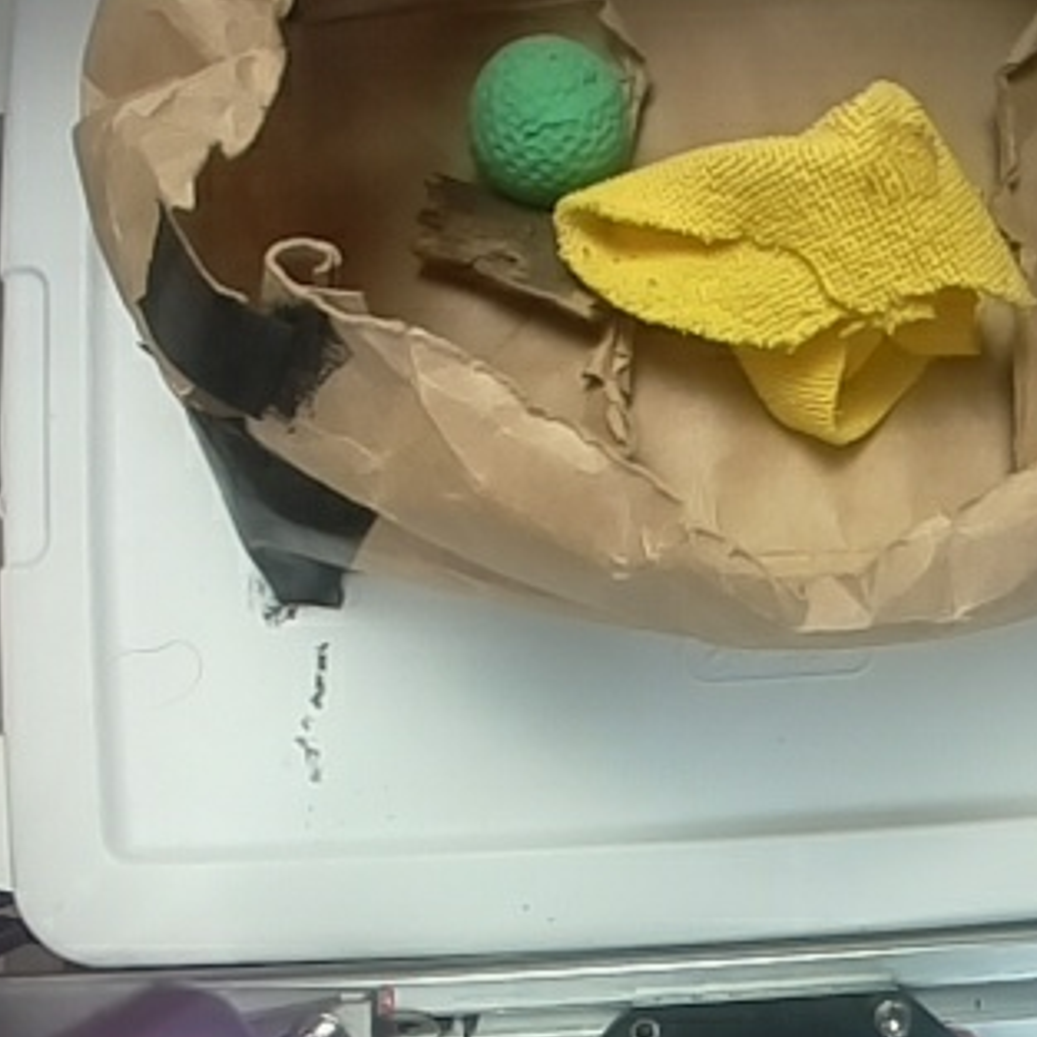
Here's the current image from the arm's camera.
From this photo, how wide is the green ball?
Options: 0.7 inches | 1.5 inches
1.5 inches
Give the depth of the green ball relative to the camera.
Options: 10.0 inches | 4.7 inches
10.0 inches
